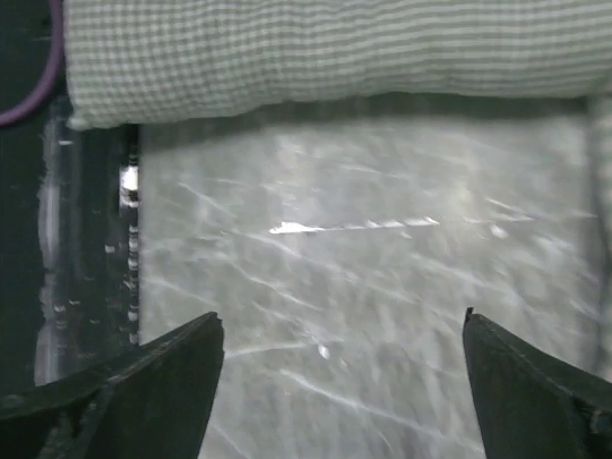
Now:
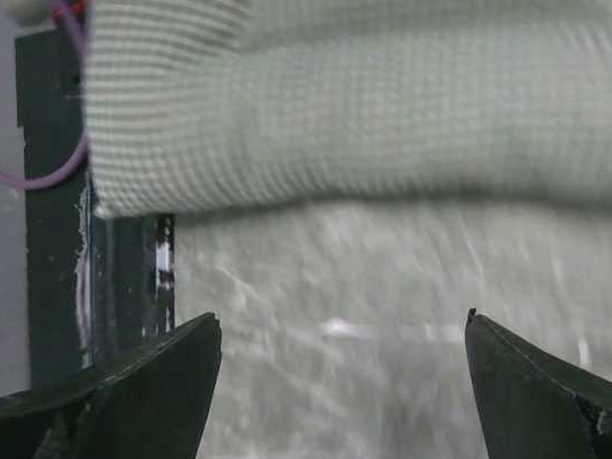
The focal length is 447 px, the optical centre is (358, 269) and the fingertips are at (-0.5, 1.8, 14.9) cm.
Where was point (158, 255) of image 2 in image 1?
[124, 177]
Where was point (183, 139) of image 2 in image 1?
[158, 45]
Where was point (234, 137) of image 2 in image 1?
[202, 44]
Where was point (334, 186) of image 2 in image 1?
[286, 95]
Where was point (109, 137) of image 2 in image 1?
[88, 45]
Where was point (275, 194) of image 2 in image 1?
[236, 103]
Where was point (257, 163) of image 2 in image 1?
[220, 74]
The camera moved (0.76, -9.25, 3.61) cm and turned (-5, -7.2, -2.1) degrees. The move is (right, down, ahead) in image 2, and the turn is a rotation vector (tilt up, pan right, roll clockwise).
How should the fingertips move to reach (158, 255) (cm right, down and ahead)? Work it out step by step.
Same point in image 1: (124, 177)
Lens distortion: small
With the camera's turn undone = (124, 177) rotated by (5, 7.2, 2.1) degrees = (191, 134)
Parallax in y = 134 - 255 = -121 px
Pixels from centre = 134 - 269 = -135 px
Depth = (focal length × move down - pixels from centre × move ahead) / parallax = (447 × (-9.25) - (-135) × 3.61) / (-121) = (-4134.75 - (-487.35)) / (-121) = -3647.4 / (-121) = 30.1 cm
Right of the camera = (x - centre x) × depth / focal length = (158 - 358) × 30.1 / 447 = -13.5 cm
Down from the camera = (y - centre y) × depth / focal length = (255 - 269) × 30.1 / 447 = -0.9 cm
Offset = (right, down, depth) - fingertips = (-13.5, -0.9, 30.1) - (-0.5, 1.8, 14.9) = (-13.0, -2.7, 15.2) cm
Would closing now pinch that exact spot? no
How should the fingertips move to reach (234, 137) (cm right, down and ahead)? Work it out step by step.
Same point in image 1: (202, 44)
Lens distortion: small
With the camera's turn undone = (202, 44) rotated by (5, 7.2, 2.1) degrees = (266, -3)
Parallax in y = -3 - 137 = -140 px
Pixels from centre = -3 - 269 = -272 px
Depth = (focal length × move down - pixels from centre × move ahead) / parallax = (447 × (-9.25) - (-272) × 3.61) / (-140) = (-4134.75 - (-981.92)) / (-140) = -3152.83 / (-140) = 22.5 cm
Right of the camera = (x - centre x) × depth / focal length = (234 - 358) × 22.5 / 447 = -6.2 cm
Down from the camera = (y - centre y) × depth / focal length = (137 - 269) × 22.5 / 447 = -6.6 cm
Offset = (right, down, depth) - fingertips = (-6.2, -6.6, 22.5) - (-0.5, 1.8, 14.9) = (-5.7, -8.4, 7.6) cm
Would closing now pinch that exact spot? no
